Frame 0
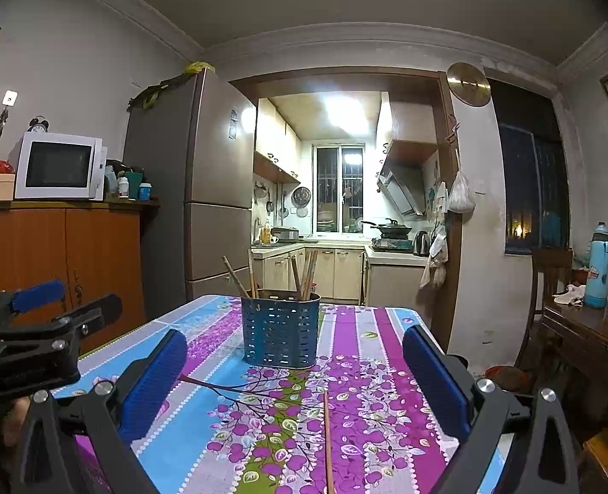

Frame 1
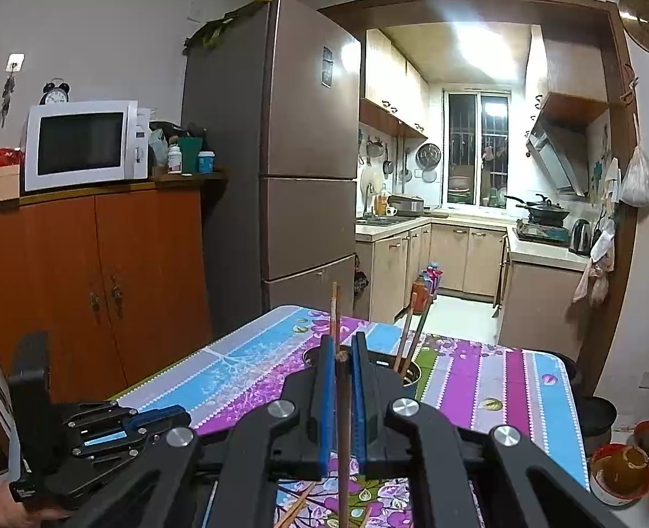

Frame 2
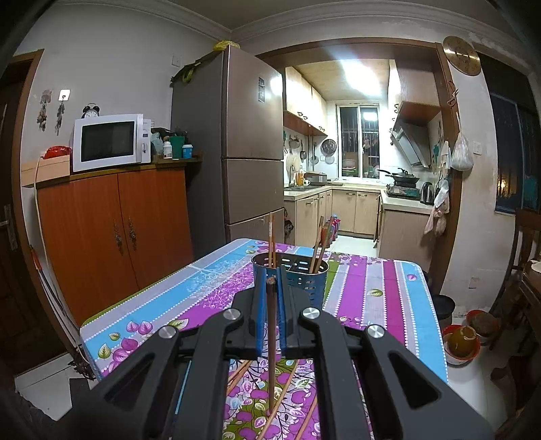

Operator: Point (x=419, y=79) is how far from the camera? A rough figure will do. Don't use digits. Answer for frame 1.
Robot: two hundred eighty-two centimetres
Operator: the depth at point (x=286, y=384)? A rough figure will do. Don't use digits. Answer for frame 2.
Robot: twenty-six centimetres
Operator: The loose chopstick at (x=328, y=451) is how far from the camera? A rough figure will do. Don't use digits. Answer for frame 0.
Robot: twenty-five centimetres
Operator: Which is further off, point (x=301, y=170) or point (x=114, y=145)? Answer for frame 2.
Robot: point (x=301, y=170)
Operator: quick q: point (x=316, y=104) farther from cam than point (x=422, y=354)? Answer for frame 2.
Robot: yes
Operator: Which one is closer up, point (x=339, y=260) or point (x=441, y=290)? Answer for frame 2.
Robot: point (x=339, y=260)
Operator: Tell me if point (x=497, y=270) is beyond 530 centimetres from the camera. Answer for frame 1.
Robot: no
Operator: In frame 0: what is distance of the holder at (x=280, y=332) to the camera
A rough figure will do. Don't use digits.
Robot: forty-six centimetres
